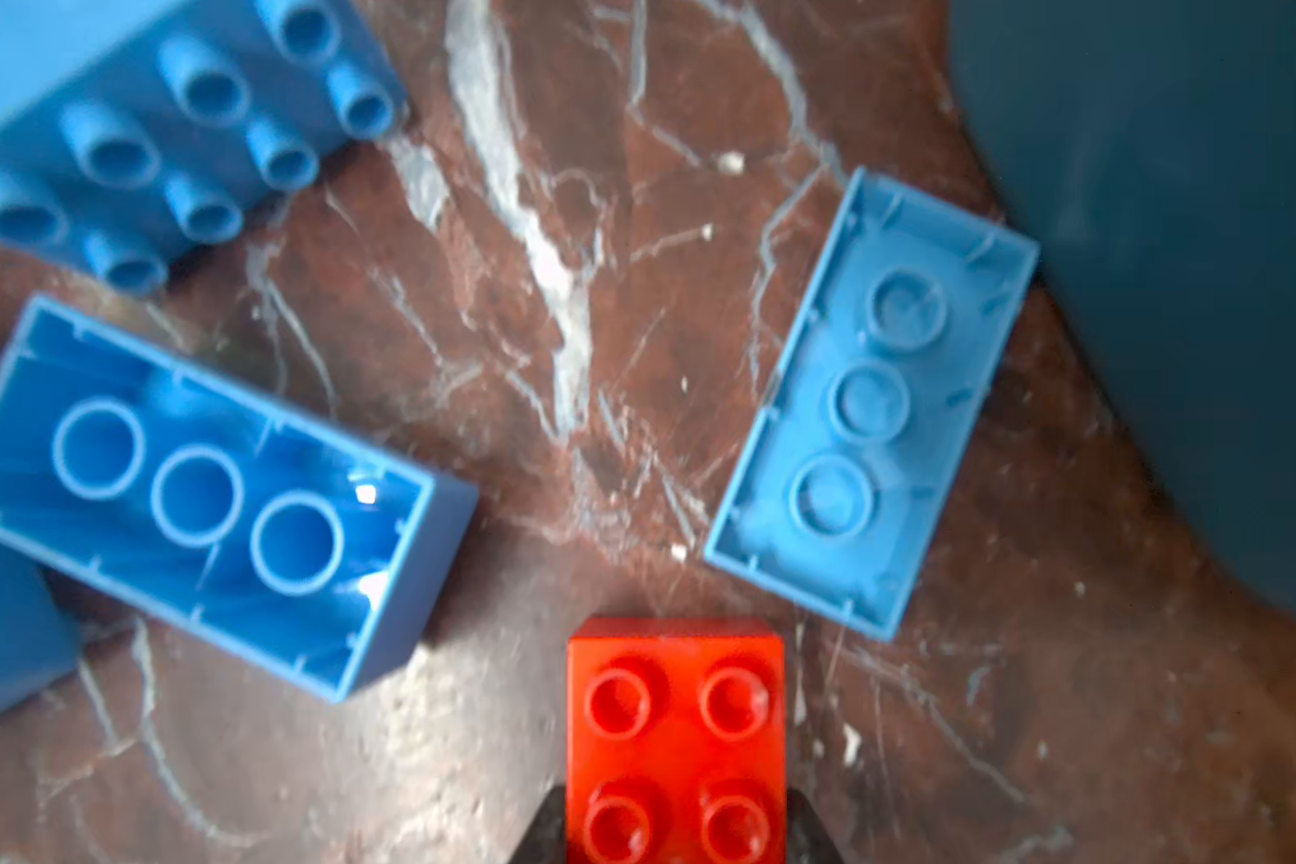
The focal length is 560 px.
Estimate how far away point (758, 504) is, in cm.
9.1
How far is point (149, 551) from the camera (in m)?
0.085
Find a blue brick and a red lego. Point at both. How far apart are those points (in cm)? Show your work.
Blue brick: pixel (910, 310), depth ≈ 9.2 cm
Red lego: pixel (674, 686), depth ≈ 7.9 cm
Gap across the image ≈ 6.7 cm
Depth gap = 9.2 − 7.9 = 1.3 cm
Distance = √(gap across the image² + depth gap²) = √(6.7² + 1.3²) = 6.8 cm
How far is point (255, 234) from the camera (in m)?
0.104
